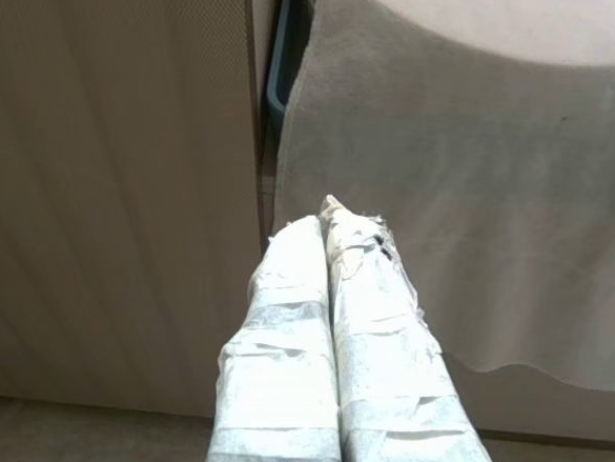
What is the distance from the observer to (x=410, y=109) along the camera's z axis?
0.34 meters

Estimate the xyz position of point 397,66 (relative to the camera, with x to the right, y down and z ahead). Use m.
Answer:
(0.042, -0.077, 0.327)

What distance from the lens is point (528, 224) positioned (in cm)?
39.4

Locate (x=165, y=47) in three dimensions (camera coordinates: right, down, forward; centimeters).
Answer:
(-6.3, -8.1, 30.3)

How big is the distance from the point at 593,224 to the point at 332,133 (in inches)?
6.31

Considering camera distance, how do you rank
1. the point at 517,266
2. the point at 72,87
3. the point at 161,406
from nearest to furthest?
the point at 72,87
the point at 517,266
the point at 161,406

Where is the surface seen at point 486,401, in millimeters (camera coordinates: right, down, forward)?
(162, 155, 620)

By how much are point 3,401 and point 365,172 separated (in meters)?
0.57

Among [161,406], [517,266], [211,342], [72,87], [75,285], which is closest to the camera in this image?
[72,87]

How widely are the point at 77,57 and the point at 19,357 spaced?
0.38m

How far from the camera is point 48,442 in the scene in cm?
70.9

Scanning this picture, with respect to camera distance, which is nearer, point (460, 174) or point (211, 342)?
point (460, 174)

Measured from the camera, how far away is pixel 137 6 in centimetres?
28.6

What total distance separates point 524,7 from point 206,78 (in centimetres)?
16.0

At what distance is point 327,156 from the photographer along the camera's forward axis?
0.35 m

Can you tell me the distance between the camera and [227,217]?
1.310 ft

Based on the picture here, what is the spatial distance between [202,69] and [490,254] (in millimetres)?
211

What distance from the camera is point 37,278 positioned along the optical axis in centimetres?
47.4

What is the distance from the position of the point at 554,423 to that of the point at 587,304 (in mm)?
244

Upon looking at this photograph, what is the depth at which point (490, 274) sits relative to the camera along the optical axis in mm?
437

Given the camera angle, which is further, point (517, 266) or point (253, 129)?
point (517, 266)

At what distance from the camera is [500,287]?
448 millimetres

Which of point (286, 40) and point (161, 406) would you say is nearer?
point (286, 40)
